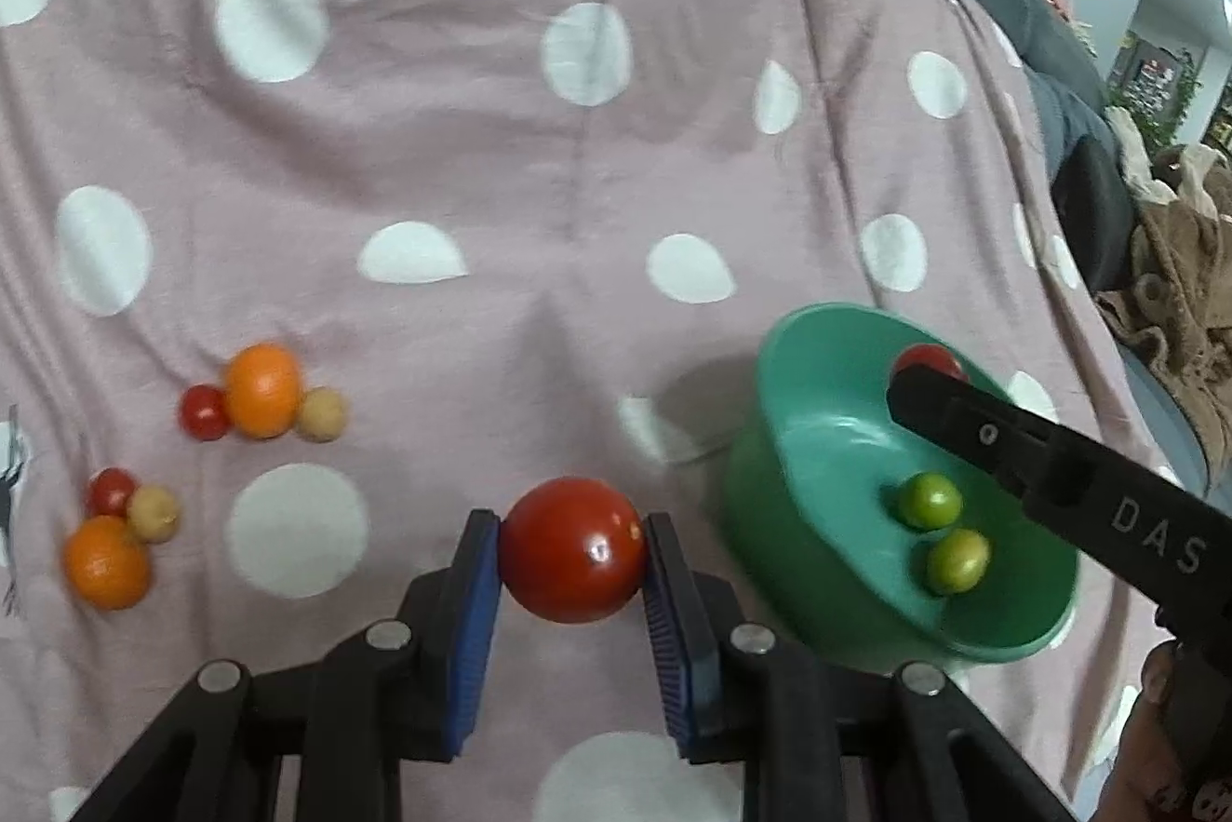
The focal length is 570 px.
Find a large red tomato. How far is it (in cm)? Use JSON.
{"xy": [569, 547], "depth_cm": 10.5}
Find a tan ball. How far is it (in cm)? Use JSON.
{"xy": [320, 413], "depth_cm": 25.5}
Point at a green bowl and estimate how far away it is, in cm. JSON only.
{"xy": [816, 373], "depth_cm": 30.1}
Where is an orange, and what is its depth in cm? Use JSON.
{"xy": [106, 562], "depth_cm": 16.6}
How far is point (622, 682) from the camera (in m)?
0.20
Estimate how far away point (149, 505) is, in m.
0.20
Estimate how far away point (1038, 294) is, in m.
0.42
